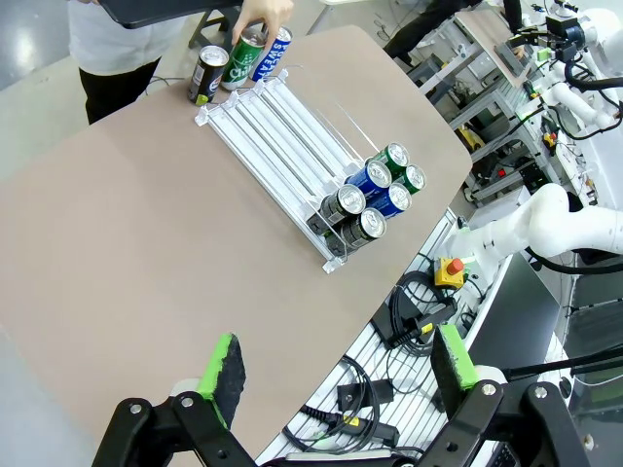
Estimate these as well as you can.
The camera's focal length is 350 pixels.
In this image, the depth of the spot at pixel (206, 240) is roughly 0.552 m.
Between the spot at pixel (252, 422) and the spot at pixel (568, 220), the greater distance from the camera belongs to the spot at pixel (568, 220).
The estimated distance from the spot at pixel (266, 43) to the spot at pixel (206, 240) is 0.368 m.
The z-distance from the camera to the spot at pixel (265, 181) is 0.631 m.
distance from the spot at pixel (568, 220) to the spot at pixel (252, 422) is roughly 0.827 m
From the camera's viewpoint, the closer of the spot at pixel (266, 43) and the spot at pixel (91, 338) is the spot at pixel (91, 338).
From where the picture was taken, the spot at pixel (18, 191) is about 0.414 m away.
